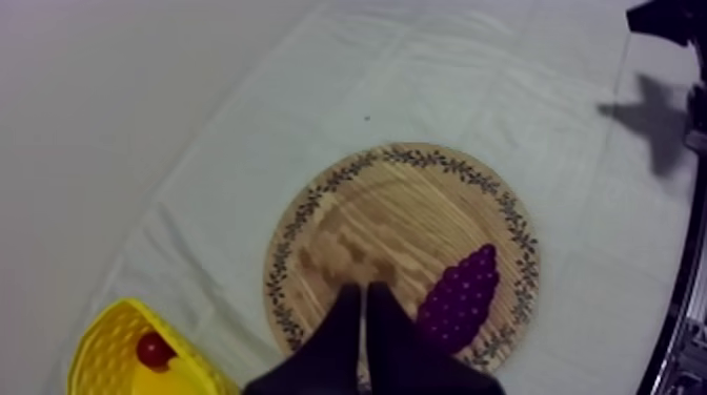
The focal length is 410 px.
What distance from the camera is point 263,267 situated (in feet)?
1.724

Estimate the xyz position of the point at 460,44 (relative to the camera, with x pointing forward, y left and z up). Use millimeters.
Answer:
(581, -166, 242)

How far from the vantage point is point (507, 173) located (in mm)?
474

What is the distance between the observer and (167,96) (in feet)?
1.793

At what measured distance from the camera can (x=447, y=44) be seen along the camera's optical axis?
23.30 inches

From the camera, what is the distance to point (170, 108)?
1.835 feet

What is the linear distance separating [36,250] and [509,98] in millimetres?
704

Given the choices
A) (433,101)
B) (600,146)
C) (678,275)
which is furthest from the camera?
(433,101)

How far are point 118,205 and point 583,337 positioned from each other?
2.107 feet

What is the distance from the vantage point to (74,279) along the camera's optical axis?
515mm

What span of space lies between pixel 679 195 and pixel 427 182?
0.333 m

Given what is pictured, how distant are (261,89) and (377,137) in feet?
0.788

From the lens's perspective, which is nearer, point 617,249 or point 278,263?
point 617,249

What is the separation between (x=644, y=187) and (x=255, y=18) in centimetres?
62.2

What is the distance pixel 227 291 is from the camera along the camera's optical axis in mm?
539

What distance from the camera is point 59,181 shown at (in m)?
0.454

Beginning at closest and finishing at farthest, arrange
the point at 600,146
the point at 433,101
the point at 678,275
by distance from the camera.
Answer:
the point at 678,275 → the point at 600,146 → the point at 433,101

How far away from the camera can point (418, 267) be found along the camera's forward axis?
18.51 inches

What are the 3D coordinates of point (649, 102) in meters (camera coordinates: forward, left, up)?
(0.439, -0.409, 0.136)

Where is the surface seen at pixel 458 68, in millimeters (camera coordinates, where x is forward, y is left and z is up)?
(566, -156, 196)

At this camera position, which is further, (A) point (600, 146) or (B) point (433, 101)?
(B) point (433, 101)

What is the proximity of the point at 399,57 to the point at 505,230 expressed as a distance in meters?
0.334
